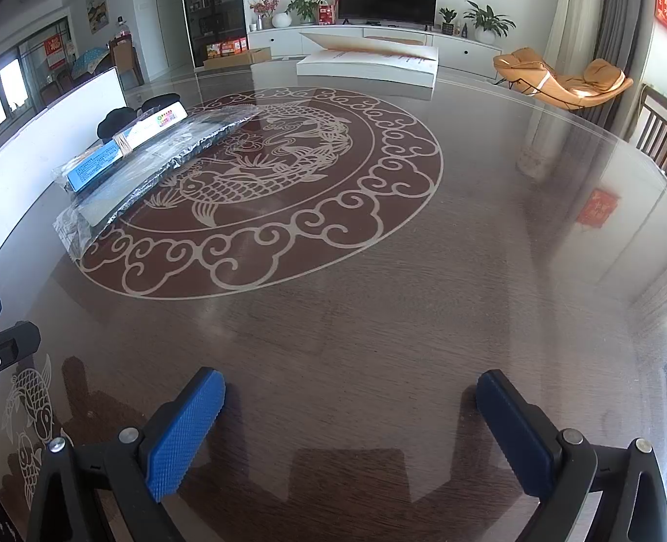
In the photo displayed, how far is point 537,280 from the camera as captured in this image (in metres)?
0.142

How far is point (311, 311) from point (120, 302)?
0.380 feet

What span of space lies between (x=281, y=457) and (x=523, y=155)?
0.305 m

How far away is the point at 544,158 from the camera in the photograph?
0.766ft

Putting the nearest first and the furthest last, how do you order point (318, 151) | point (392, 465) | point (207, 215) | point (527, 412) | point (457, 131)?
point (527, 412), point (392, 465), point (207, 215), point (318, 151), point (457, 131)

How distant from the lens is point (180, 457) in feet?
0.226

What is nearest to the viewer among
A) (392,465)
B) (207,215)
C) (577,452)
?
(577,452)

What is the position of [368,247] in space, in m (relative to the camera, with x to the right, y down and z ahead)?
(0.019, -0.012, 0.159)

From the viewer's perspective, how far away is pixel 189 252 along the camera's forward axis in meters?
0.164

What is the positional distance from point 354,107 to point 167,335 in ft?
0.922

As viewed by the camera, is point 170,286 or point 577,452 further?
point 170,286

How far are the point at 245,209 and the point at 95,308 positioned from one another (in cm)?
11.7

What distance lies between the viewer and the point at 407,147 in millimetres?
230

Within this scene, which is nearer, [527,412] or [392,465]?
[527,412]

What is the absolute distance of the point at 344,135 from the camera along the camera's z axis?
0.244 m

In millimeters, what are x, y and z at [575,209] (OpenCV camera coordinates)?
(197, -54, 183)

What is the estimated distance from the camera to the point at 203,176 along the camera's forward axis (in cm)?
21.6

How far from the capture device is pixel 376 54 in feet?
1.281

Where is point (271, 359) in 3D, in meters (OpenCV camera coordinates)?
(-0.027, 0.037, 0.122)

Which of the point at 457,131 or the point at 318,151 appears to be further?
the point at 457,131

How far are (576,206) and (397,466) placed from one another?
9.42 inches

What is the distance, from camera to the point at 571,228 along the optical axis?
0.169m

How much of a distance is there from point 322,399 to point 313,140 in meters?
0.206
